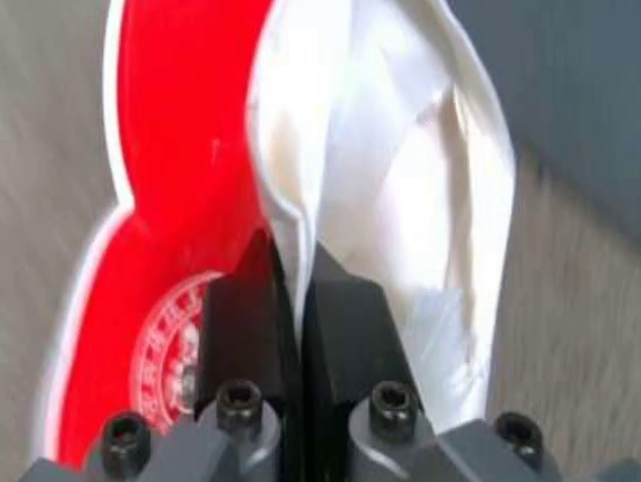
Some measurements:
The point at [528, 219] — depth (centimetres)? 23.3 centimetres
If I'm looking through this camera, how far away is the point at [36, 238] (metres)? 0.208 metres
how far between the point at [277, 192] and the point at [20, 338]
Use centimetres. 12.7 centimetres
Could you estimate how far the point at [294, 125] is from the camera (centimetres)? 12.7 centimetres
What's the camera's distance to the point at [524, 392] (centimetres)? 21.2 centimetres
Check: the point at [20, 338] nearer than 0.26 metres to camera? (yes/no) yes
